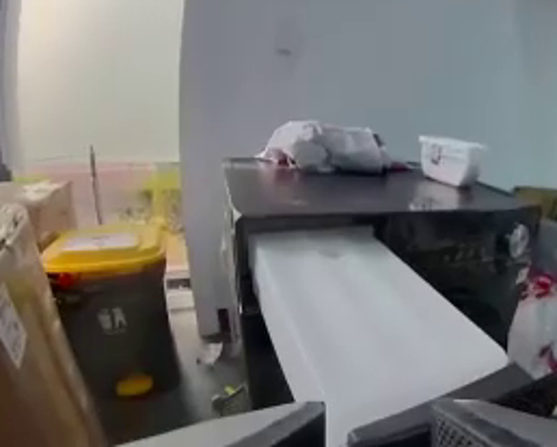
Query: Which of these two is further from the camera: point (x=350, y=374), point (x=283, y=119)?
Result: Point (x=283, y=119).
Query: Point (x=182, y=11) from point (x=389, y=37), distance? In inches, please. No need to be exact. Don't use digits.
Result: Thirty-one inches.
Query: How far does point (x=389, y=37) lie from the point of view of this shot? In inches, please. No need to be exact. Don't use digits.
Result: Forty-seven inches.
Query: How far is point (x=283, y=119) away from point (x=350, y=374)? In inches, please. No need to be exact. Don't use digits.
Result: Forty-five inches.
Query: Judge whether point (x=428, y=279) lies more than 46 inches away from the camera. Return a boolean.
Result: False
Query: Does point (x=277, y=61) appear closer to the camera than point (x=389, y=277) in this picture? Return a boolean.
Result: False
